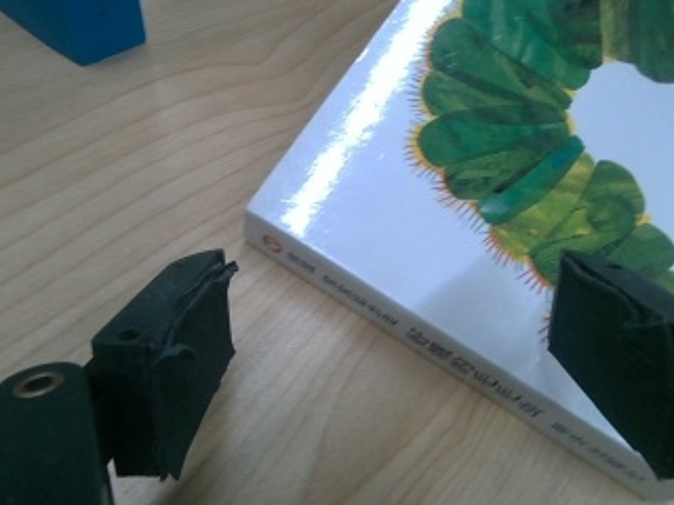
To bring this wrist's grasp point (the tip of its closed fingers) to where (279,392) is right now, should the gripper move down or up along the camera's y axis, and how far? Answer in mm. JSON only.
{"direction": "down", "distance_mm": 28}

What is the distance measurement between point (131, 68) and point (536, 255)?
151 mm

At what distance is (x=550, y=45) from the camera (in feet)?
0.462

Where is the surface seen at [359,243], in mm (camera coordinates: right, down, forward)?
(6, -2, 121)

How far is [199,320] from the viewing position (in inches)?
2.93

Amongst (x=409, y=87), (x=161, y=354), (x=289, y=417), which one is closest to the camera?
(x=161, y=354)

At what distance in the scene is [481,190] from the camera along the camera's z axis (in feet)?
0.415

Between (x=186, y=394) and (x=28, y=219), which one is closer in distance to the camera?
(x=186, y=394)

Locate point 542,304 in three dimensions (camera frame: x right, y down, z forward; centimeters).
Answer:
(5.4, 1.3, 11.8)

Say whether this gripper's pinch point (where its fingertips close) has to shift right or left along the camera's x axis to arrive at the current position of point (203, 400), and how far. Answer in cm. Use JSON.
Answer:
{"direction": "left", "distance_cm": 3.4}

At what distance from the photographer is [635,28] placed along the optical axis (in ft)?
0.475

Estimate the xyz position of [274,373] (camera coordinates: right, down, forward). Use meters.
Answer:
(-0.016, 0.031, 0.115)

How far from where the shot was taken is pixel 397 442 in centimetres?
11.2

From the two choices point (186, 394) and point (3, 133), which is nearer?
point (186, 394)

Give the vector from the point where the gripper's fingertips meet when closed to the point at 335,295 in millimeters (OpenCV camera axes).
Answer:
(-12, 6, 16)

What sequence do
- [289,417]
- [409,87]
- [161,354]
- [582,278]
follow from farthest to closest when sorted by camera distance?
[409,87] → [289,417] → [582,278] → [161,354]

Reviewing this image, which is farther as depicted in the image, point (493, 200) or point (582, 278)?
point (493, 200)

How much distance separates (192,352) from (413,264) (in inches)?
2.61

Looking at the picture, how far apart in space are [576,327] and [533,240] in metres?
0.042

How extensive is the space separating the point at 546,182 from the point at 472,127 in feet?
0.085

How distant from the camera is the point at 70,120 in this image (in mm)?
146

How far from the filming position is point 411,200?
125mm

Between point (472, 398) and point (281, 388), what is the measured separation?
5.1cm

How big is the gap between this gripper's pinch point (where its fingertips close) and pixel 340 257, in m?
0.014

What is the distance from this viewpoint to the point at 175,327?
0.067 metres

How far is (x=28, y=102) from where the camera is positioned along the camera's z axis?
0.481ft
